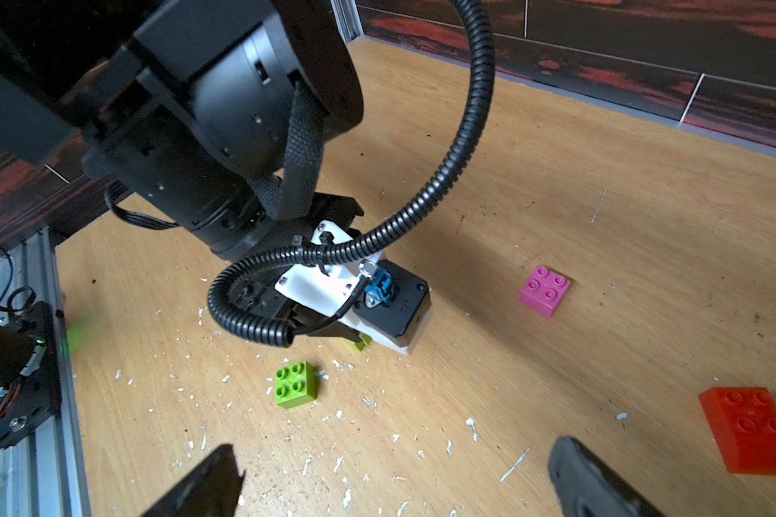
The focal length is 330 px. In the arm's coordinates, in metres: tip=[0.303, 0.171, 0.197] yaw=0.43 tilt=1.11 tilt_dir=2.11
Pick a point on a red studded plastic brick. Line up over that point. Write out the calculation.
Red studded plastic brick: pixel (749, 427)
Going straight down, the gripper lands at: (443, 502)
Offset right in the picture ≈ 0.200 m
Offset up in the picture ≈ 0.035 m
Picture right, in the arm's axes = (cos(yaw), sin(yaw)) = (cos(0.43), sin(0.43)) = (0.909, 0.417)
Picture up, in the arm's axes = (-sin(yaw), cos(yaw)) = (-0.417, 0.909)
Move = offset right × picture right + offset up × picture up = 0.200 × (0.909, 0.417) + 0.035 × (-0.417, 0.909) = (0.167, 0.115) m
New position = tip + move = (0.303, 0.171) + (0.167, 0.115) = (0.470, 0.286) m
Length of the move = √(0.167² + 0.115²) = 0.203 m
Lined up to begin with (within 0.02 m)? 0.203 ≥ 0.02, so no
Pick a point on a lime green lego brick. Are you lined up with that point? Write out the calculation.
Lime green lego brick: pixel (297, 387)
Going straight down, the gripper lands at: (443, 502)
Offset right in the picture ≈ -0.126 m
Offset up in the picture ≈ 0.083 m
Picture right, in the arm's axes = (cos(yaw), sin(yaw)) = (cos(0.43), sin(0.43)) = (0.909, 0.417)
Picture up, in the arm's axes = (-sin(yaw), cos(yaw)) = (-0.417, 0.909)
Move = offset right × picture right + offset up × picture up = -0.126 × (0.909, 0.417) + 0.083 × (-0.417, 0.909) = (-0.149, 0.023) m
New position = tip + move = (0.303, 0.171) + (-0.149, 0.023) = (0.154, 0.194) m
Length of the move = √((-0.149)² + 0.023²) = 0.151 m
Lined up (within 0.02 m)? 0.151 ≥ 0.02, so no
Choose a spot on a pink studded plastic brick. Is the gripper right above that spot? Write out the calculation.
Pink studded plastic brick: pixel (544, 289)
Going straight down, the gripper lands at: (443, 502)
Offset right in the picture ≈ 0.106 m
Offset up in the picture ≈ 0.146 m
Picture right, in the arm's axes = (cos(yaw), sin(yaw)) = (cos(0.43), sin(0.43)) = (0.909, 0.417)
Picture up, in the arm's axes = (-sin(yaw), cos(yaw)) = (-0.417, 0.909)
Move = offset right × picture right + offset up × picture up = 0.106 × (0.909, 0.417) + 0.146 × (-0.417, 0.909) = (0.035, 0.177) m
New position = tip + move = (0.303, 0.171) + (0.035, 0.177) = (0.338, 0.348) m
Length of the move = √(0.035² + 0.177²) = 0.180 m
Lined up (within 0.02 m)? 0.180 ≥ 0.02, so no
